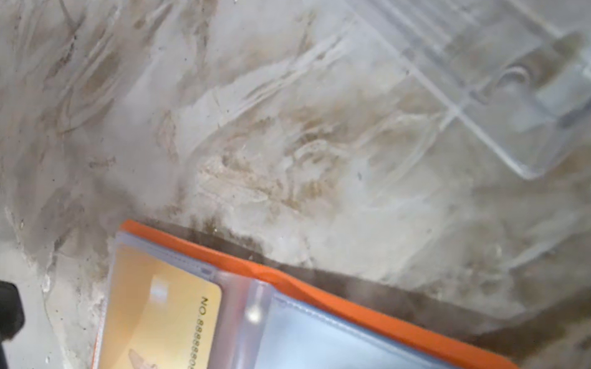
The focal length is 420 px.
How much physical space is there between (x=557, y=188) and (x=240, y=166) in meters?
0.088

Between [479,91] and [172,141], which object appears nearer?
[479,91]

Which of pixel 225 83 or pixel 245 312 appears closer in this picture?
pixel 245 312

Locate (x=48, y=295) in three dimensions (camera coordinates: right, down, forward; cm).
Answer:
(-12.3, 5.1, 18.9)

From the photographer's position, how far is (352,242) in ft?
0.408

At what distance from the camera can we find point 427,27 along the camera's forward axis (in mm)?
123

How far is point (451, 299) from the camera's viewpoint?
11.1 cm

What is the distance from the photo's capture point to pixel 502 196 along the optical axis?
109 mm

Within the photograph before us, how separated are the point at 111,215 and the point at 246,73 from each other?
3.23 inches

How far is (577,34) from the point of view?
10.8 cm

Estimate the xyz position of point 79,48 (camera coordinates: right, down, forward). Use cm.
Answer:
(-10.0, -5.8, 19.3)

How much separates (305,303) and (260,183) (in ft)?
0.134

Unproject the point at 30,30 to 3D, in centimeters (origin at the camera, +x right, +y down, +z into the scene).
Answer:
(-13.7, -7.4, 21.3)

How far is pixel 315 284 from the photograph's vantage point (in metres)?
0.128

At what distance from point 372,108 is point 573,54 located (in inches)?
1.76

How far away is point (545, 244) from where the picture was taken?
0.104 meters

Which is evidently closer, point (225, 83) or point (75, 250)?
point (225, 83)

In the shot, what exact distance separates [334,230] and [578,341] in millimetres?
62

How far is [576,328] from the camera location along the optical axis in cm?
9.9

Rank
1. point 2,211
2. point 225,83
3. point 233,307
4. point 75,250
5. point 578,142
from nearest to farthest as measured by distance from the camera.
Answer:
1. point 578,142
2. point 233,307
3. point 225,83
4. point 75,250
5. point 2,211

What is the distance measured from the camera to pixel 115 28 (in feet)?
0.596

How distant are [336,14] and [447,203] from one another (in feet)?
0.201

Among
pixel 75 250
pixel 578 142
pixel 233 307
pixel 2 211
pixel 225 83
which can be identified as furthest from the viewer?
pixel 2 211
